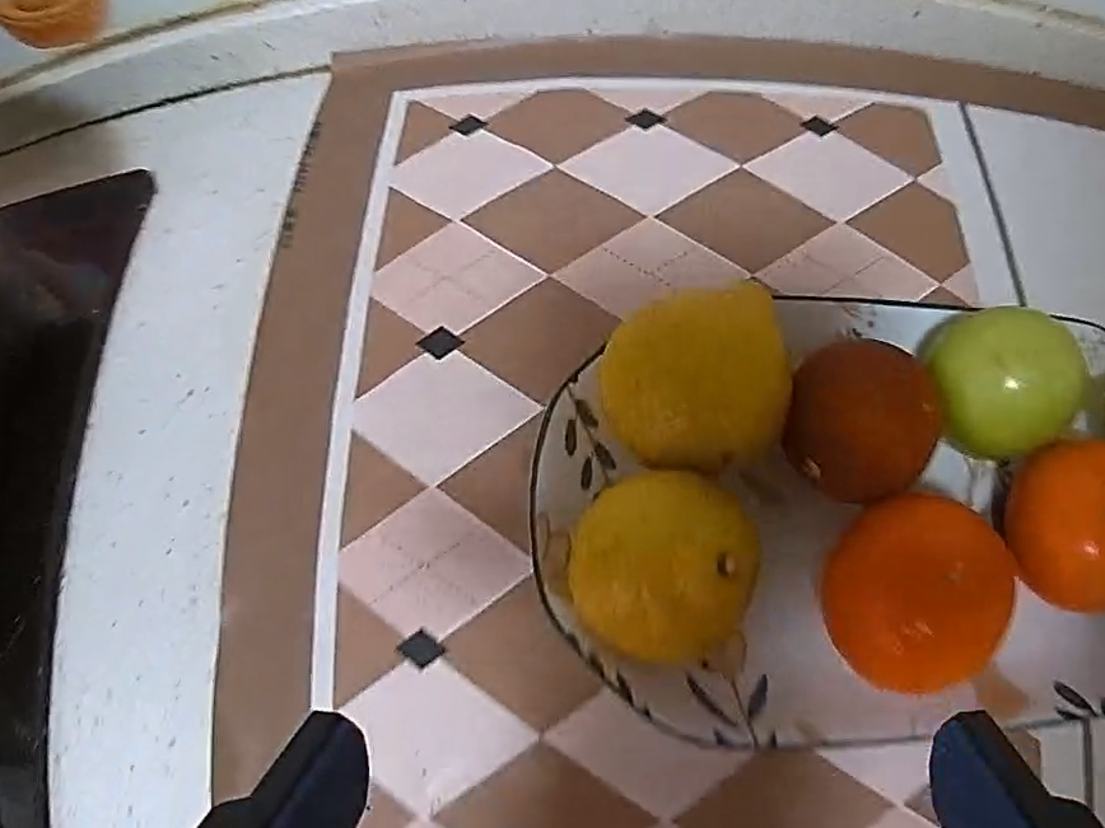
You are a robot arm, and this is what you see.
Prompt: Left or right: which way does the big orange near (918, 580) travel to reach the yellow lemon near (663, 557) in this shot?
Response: Left

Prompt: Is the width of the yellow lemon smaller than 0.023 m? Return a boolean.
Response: False

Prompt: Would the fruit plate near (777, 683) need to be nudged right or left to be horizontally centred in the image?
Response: Left

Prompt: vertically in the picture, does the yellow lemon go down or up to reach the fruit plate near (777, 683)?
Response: Down

